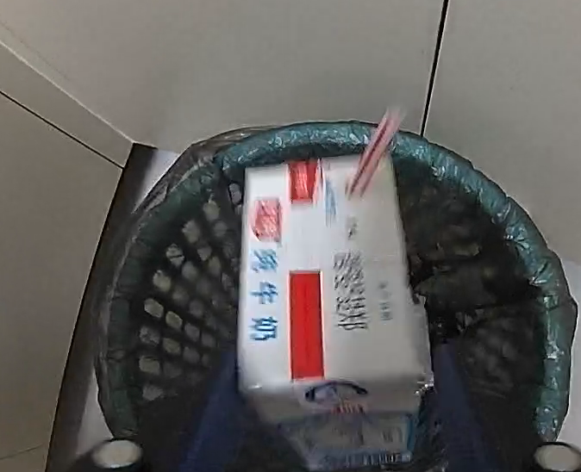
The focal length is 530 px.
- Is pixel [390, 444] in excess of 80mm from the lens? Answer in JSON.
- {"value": true}
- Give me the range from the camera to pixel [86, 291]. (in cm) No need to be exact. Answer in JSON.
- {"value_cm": 82}
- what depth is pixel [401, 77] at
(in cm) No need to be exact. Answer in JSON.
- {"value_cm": 31}
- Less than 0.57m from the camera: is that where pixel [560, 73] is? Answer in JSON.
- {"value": true}
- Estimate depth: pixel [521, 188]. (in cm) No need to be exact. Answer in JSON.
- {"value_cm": 42}
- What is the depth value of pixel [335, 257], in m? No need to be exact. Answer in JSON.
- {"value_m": 0.12}
